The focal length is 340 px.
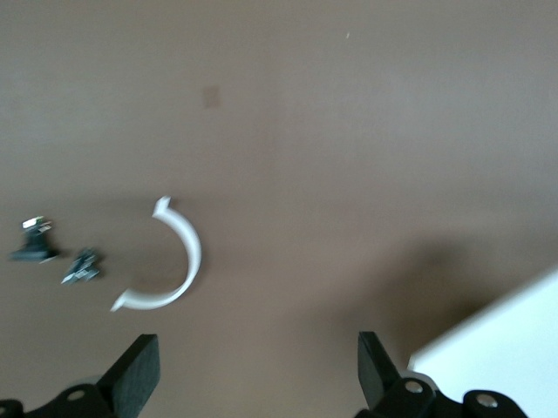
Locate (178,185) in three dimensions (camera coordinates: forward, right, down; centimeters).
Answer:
(51.6, -15.8, -4.1)

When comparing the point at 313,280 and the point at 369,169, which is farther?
the point at 313,280

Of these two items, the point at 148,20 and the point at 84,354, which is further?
the point at 84,354

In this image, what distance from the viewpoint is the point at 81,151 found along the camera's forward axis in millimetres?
500

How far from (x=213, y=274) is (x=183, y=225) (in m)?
0.093

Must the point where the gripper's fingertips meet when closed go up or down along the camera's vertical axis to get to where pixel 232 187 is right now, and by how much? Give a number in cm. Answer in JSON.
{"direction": "up", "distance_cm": 10.1}

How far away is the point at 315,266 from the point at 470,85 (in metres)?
0.362

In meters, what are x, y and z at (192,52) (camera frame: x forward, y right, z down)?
(0.478, -0.127, -0.228)

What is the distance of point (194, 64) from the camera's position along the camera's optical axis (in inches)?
18.98

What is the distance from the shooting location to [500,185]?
0.533 meters

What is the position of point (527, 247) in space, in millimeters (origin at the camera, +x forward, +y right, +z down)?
(556, 407, 58)

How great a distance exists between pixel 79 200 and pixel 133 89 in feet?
0.621

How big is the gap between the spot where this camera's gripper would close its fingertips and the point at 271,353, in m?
0.451

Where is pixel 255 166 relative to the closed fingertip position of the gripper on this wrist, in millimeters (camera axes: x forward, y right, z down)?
(350, -29, -132)

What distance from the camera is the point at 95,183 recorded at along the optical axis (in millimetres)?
511

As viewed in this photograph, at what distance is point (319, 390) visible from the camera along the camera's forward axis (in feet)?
1.956

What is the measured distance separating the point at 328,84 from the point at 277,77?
0.075 meters

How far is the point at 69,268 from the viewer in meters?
0.535

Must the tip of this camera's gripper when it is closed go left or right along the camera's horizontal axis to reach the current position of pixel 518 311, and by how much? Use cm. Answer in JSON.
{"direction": "right", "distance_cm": 27.4}

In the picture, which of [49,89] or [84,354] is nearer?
[49,89]

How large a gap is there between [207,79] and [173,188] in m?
0.169

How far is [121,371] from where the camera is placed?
0.117m

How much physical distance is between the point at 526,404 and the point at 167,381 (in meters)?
0.530

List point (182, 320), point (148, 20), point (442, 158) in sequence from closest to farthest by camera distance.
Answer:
point (148, 20) → point (442, 158) → point (182, 320)

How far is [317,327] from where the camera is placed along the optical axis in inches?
22.51

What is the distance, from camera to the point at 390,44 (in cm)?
48.5

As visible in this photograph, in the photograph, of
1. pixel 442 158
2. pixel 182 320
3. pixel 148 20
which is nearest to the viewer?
pixel 148 20
